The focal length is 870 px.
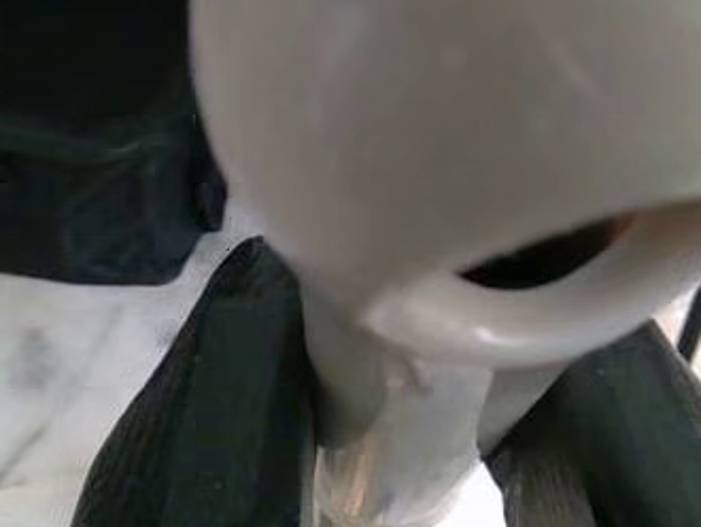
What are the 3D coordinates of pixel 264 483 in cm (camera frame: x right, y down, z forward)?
(-0.6, 1.5, 6.0)

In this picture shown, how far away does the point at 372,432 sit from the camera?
7.5 cm

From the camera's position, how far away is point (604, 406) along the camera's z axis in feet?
0.217

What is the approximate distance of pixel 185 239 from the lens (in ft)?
3.148

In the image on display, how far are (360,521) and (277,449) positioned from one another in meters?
0.046

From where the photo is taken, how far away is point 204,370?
67mm

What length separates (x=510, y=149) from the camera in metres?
0.060

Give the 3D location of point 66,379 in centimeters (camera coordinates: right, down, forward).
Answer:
(-29.1, 11.8, 88.9)

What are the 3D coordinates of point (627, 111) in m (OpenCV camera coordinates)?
(0.019, -0.010, 0.059)

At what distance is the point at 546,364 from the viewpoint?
0.065 metres

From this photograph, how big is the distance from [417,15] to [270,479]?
0.033m

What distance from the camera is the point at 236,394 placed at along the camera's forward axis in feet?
0.214

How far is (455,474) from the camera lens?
0.085 meters

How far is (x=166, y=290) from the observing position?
962mm

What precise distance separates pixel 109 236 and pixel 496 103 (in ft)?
2.862
